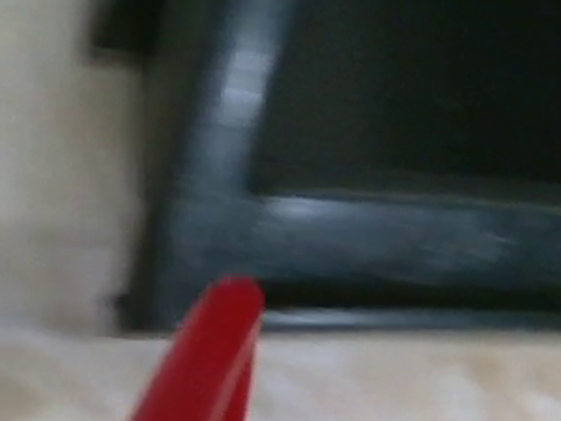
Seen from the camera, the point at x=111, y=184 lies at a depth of 128mm.
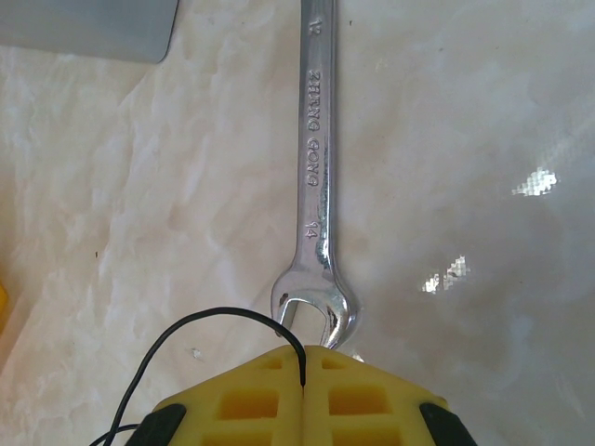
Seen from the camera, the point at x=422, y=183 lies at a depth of 111mm.
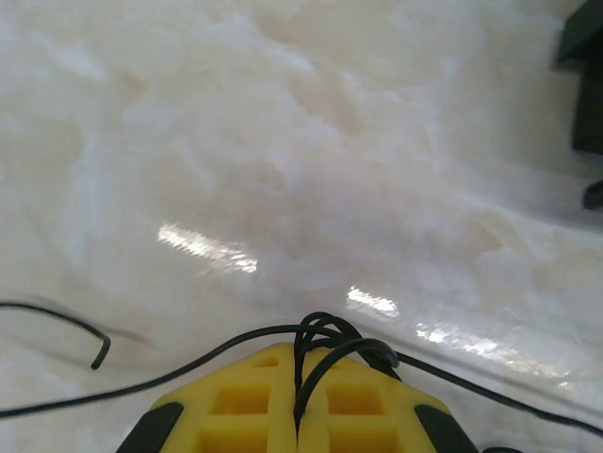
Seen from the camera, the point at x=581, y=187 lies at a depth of 114mm.
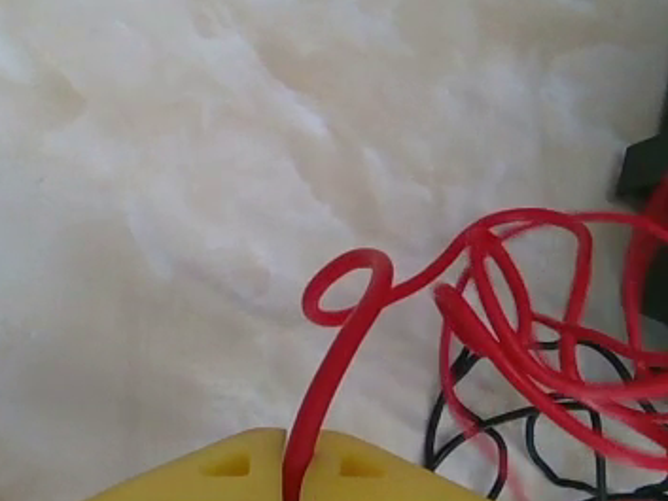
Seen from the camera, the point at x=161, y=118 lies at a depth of 158mm.
